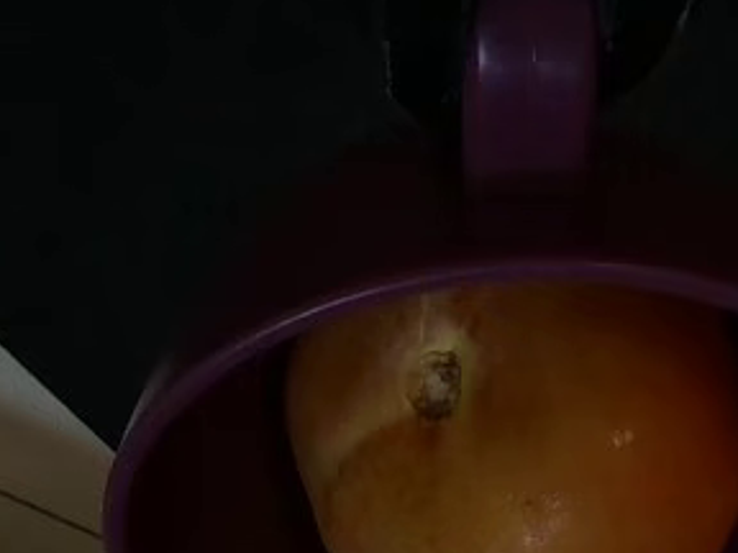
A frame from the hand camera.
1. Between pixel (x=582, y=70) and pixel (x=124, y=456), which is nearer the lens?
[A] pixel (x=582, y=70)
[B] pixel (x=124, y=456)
[A] pixel (x=582, y=70)
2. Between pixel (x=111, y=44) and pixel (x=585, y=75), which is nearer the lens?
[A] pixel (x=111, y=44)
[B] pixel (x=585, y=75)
[B] pixel (x=585, y=75)
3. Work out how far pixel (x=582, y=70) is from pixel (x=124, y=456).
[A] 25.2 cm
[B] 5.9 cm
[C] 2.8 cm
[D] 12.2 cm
[B] 5.9 cm
